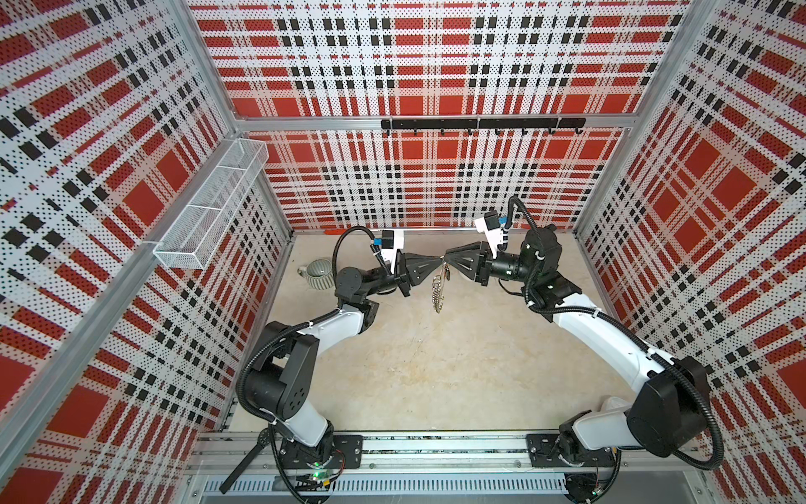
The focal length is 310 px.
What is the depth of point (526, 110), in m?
0.915
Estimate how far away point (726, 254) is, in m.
0.672
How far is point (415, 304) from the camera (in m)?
1.030
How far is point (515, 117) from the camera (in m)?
0.915
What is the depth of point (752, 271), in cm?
62.2
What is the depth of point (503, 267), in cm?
64.1
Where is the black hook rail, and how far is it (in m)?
(442, 125), 0.910 m
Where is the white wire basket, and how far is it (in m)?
(244, 161), 0.919 m
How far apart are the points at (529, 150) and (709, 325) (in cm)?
68.1
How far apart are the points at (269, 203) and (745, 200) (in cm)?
132.4
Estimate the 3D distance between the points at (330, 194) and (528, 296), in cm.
85.7
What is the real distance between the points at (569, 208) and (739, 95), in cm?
58.3
